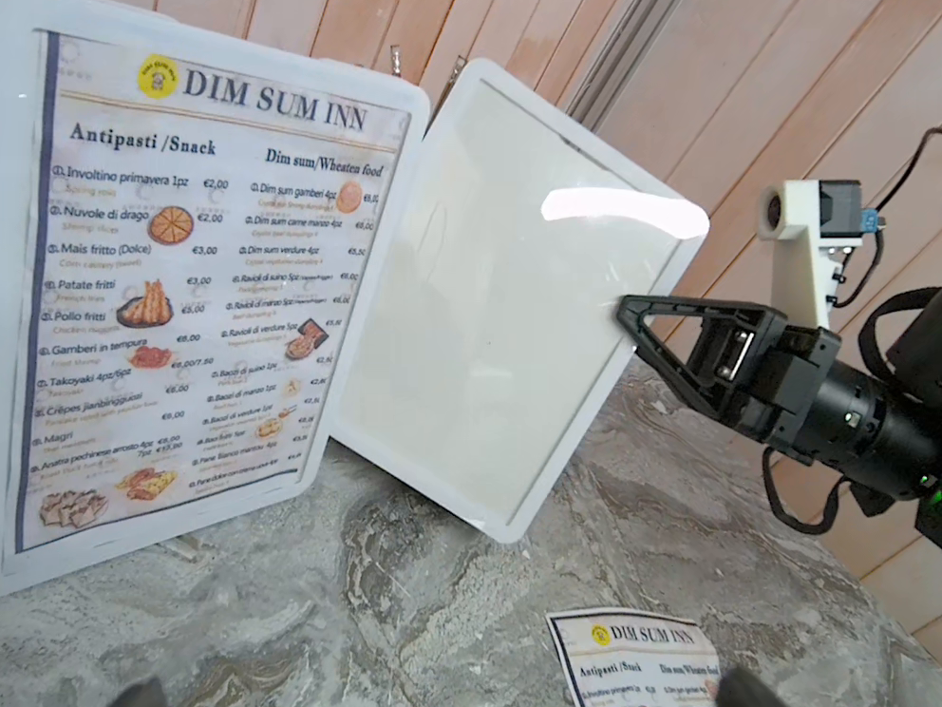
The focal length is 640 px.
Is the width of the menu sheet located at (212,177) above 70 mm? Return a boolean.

true

